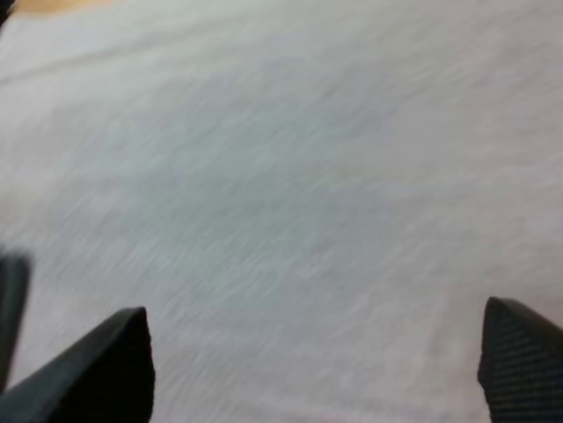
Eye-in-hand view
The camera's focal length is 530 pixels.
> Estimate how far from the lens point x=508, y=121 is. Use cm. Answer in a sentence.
Along the camera's viewing axis, point x=508, y=121 is 40.1 cm out.
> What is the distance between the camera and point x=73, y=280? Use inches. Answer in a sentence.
The range from the camera to point x=73, y=280 is 21.5 in.
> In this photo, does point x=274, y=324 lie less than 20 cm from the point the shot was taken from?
no
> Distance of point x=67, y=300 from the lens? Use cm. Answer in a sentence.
Looking through the camera, point x=67, y=300 is about 54.1 cm away.
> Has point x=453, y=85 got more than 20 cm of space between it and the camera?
yes
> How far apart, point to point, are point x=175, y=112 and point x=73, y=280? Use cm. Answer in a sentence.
Point x=175, y=112 and point x=73, y=280 are 20.2 cm apart.
